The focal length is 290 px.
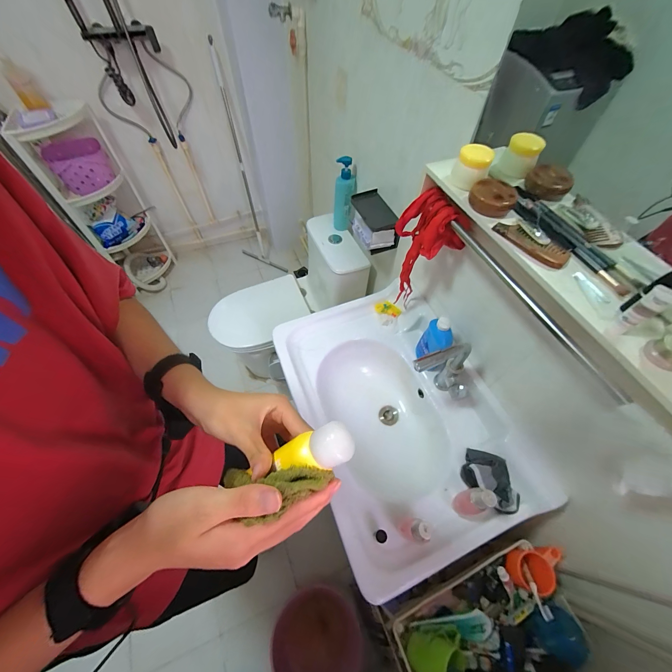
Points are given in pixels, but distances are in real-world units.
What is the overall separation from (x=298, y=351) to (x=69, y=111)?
1.652 meters

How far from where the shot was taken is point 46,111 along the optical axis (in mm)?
1319

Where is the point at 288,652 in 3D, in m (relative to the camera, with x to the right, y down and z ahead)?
(-0.174, 1.160, 1.059)

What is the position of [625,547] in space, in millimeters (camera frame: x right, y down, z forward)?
(549, 401, 548)

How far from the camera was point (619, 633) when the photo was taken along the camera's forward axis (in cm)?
60.9

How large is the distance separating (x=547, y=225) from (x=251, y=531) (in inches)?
23.30

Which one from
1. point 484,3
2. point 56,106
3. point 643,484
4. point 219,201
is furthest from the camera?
point 219,201

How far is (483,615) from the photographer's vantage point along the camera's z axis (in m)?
0.680

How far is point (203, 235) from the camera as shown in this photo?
2207 mm

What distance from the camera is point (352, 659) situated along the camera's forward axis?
103.8 cm

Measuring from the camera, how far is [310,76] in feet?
4.012

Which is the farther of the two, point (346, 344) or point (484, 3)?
point (346, 344)

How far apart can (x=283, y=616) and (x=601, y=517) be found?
1.227m

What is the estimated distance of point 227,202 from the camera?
214.0cm

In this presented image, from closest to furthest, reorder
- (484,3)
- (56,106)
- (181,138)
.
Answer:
(484,3) < (56,106) < (181,138)

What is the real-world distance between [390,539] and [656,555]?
459 millimetres

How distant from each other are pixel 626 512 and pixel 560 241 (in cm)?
49.8

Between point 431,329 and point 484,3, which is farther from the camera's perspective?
point 431,329

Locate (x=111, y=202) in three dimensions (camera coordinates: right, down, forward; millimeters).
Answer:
(-1356, -806, 1742)

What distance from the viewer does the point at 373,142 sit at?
3.429 feet

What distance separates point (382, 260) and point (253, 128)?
1.307 m

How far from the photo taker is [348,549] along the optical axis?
629 millimetres

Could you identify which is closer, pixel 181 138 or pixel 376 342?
pixel 376 342
